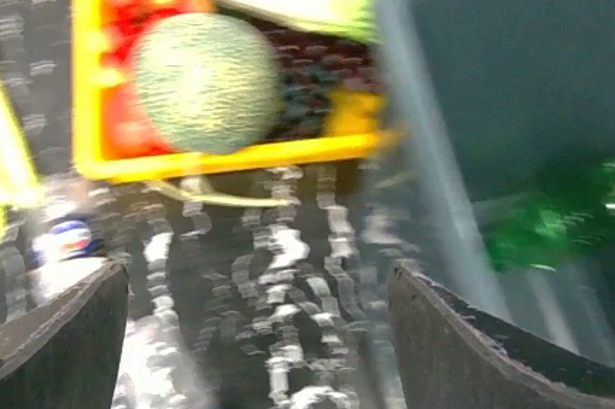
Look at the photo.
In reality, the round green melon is 11.2 centimeters wide.
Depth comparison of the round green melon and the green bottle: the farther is the green bottle.
